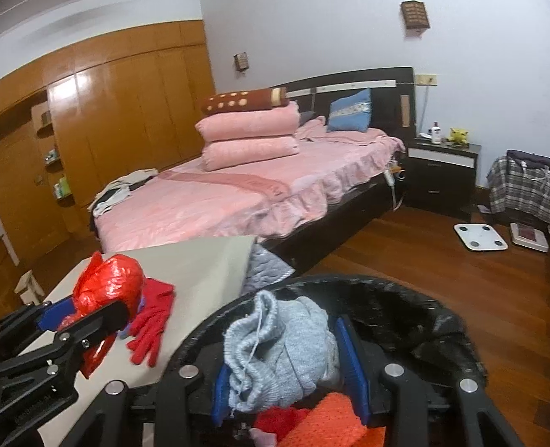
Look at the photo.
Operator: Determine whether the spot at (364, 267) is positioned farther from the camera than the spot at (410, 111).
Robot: no
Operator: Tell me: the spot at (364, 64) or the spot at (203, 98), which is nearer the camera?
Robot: That's the spot at (364, 64).
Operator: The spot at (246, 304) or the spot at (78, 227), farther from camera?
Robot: The spot at (78, 227) is more distant.
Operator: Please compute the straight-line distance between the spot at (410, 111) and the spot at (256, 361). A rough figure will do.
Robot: Around 7 ft, point to point.
